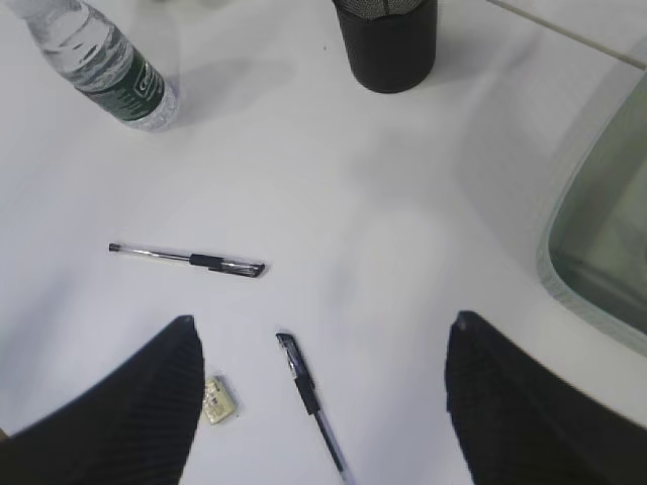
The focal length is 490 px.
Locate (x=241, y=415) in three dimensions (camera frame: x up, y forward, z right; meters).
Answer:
(-0.157, 0.405, -0.069)

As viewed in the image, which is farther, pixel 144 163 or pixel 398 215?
pixel 144 163

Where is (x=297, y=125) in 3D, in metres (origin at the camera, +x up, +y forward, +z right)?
(0.092, 0.467, -0.026)

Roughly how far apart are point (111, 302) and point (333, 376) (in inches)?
8.46

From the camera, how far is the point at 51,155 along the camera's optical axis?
20.32 inches

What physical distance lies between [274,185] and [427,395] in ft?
0.725

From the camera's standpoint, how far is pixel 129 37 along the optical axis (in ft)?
1.758

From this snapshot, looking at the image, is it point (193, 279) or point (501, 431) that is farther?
point (193, 279)

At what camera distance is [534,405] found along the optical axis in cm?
7.8

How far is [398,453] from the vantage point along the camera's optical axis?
376mm

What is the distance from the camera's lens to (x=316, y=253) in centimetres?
42.9

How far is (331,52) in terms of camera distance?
0.480m

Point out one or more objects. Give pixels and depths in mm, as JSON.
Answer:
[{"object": "pen", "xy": [308, 394], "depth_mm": 393}, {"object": "eraser", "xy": [216, 398], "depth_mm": 400}]

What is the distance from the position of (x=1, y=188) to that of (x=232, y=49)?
0.278 metres

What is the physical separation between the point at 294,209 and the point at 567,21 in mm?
293

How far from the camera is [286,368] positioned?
0.408 metres

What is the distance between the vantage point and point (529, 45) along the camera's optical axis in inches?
17.41

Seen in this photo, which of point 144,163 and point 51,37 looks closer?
point 51,37
